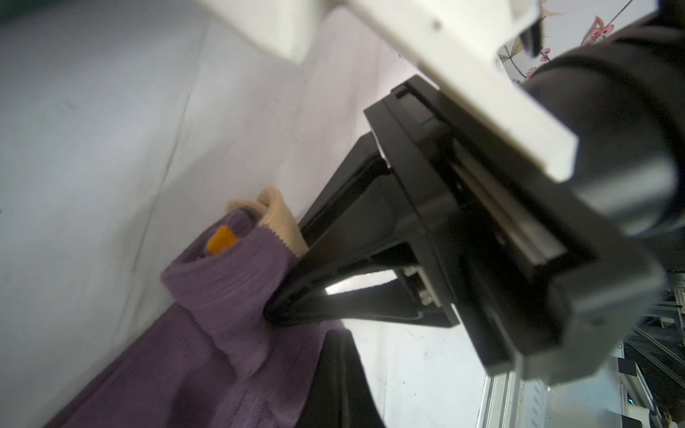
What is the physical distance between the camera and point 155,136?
0.367 feet

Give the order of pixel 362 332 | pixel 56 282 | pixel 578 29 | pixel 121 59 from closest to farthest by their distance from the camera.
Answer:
1. pixel 56 282
2. pixel 121 59
3. pixel 362 332
4. pixel 578 29

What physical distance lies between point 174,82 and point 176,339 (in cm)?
11.3

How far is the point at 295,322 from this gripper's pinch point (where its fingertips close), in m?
0.019

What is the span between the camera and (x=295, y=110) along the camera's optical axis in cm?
15.9

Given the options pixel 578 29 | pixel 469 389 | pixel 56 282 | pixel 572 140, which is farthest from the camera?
pixel 578 29

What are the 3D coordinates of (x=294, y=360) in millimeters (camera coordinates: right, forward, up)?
(-19, 102, -60)

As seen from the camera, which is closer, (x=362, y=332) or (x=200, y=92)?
(x=200, y=92)

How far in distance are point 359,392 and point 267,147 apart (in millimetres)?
122

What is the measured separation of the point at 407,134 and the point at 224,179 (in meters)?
0.096

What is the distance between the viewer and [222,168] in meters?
0.127

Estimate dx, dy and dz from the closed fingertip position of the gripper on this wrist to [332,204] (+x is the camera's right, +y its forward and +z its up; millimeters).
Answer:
(-2, 3, 52)

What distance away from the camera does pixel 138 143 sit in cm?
10.8

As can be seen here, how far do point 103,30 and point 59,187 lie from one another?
69mm

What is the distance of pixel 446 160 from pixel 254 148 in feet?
0.349

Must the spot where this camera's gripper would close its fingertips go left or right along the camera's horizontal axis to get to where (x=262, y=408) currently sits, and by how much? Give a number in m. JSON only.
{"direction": "left", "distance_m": 0.035}

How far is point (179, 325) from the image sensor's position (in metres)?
0.102

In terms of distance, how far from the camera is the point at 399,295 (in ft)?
0.338

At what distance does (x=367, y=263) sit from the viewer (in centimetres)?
7.3

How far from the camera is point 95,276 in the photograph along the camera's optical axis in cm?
9.4

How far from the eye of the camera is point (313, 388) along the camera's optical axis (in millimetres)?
66

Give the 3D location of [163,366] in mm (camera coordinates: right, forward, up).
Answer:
(-71, 96, -59)

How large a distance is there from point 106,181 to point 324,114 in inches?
4.90

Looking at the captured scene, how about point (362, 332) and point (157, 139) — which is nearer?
point (157, 139)

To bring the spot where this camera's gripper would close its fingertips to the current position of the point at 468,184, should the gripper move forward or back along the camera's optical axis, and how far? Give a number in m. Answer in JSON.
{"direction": "back", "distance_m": 0.030}

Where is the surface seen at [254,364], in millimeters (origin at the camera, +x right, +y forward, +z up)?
(-34, 95, -58)

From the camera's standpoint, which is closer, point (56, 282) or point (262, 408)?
point (56, 282)
